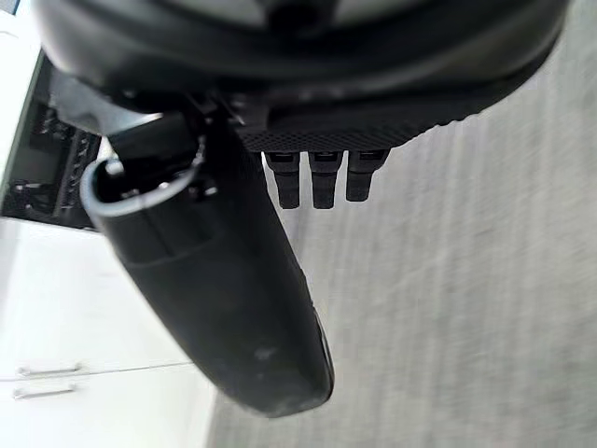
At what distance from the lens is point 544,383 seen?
0.451m

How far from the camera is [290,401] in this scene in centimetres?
7.6

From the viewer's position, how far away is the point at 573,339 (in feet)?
1.443

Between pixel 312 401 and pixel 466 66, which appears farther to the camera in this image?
pixel 312 401

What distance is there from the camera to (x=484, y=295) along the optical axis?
0.536 metres

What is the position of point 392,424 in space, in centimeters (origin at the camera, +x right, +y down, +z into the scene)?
(19.4, 42.2, 60.1)

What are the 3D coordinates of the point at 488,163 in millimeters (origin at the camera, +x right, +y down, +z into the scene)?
(387, -133, 581)

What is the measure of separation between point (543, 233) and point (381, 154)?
1.813ft

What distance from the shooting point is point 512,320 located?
0.499 meters

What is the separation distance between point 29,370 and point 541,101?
4.279 feet

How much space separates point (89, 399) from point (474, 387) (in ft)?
3.172

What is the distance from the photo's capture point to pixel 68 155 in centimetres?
71.5

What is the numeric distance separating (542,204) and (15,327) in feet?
3.843

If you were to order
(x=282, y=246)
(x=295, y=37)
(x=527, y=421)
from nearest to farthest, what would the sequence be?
(x=295, y=37) → (x=282, y=246) → (x=527, y=421)

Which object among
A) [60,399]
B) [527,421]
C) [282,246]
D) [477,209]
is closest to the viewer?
[282,246]

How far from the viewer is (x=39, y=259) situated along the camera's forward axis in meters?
0.689

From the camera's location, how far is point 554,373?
445mm

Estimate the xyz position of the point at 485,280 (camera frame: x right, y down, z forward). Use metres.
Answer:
(0.354, 0.101, 0.540)

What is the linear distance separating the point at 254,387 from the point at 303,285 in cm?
2.8

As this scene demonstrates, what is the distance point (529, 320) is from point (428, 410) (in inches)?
10.22

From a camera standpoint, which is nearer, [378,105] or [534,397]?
[378,105]

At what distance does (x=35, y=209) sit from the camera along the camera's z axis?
0.678 metres

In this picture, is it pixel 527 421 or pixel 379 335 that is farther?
pixel 379 335
